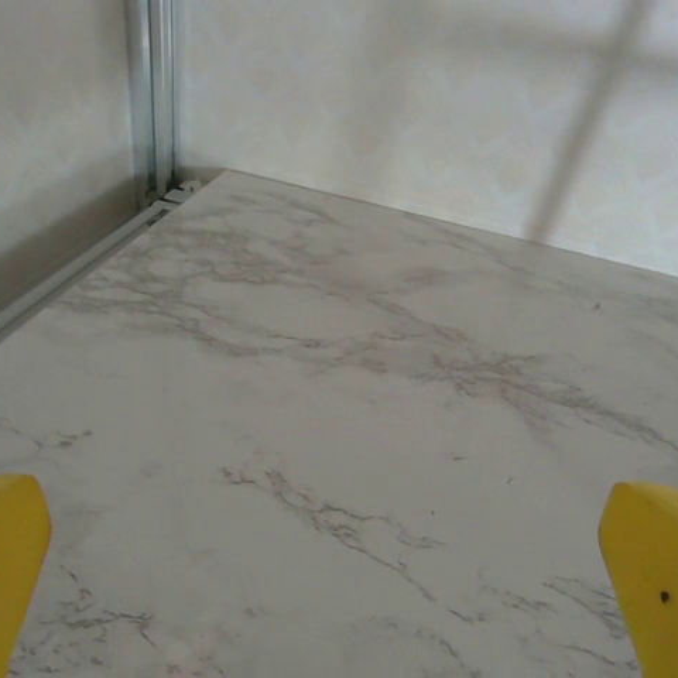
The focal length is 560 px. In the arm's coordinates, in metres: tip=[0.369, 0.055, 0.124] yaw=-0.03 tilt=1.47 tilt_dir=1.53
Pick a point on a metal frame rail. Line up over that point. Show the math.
Metal frame rail: at (12, 312)
Where the gripper would land: below the image
Error right in the image ≈ -0.178 m
Error up in the image ≈ 0.217 m
Image right, in the arm's axes = (cos(yaw), sin(yaw)) = (cos(-0.03), sin(-0.03)) = (1.000, -0.030)
Image up, in the arm's axes = (-sin(yaw), cos(yaw)) = (0.030, 1.000)
Move = error right × image right + error up × image up = -0.178 × (1.000, -0.030) + 0.217 × (0.030, 1.000) = (-0.171, 0.222) m
New position = tip + move = (0.369, 0.055) + (-0.171, 0.222) = (0.198, 0.277) m
Distance to move = √((-0.171)² + 0.222²) = 0.280 m
Lined up before the move (within 0.02 m)? 0.280 ≥ 0.02, so no
